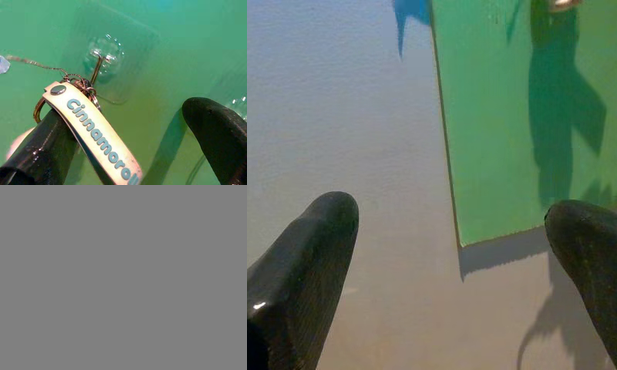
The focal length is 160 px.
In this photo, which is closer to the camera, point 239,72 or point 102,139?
point 102,139

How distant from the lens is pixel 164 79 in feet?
0.351

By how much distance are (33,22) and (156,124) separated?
0.358 ft

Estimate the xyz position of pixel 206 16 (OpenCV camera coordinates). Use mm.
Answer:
(50, -45, 94)

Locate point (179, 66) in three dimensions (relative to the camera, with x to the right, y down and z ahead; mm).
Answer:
(37, -16, 104)

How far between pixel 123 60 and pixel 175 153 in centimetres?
7.9

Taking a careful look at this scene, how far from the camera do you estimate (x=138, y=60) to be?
10.4 cm

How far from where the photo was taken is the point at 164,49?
10.1 cm

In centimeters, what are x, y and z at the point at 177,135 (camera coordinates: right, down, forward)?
(4.0, 3.3, 11.4)

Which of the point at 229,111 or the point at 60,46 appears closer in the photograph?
the point at 229,111

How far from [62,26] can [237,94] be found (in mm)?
125

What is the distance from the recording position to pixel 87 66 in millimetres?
106

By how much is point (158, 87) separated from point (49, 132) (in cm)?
7.3

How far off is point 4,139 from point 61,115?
0.105m

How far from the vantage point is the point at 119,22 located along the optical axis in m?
0.097

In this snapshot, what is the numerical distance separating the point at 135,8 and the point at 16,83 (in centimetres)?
10.2

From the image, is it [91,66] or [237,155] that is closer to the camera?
[237,155]

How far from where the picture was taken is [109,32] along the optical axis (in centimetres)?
9.9

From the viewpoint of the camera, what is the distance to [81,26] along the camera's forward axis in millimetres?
100

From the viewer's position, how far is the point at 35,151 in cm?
5.6

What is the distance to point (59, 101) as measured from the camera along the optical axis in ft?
0.233
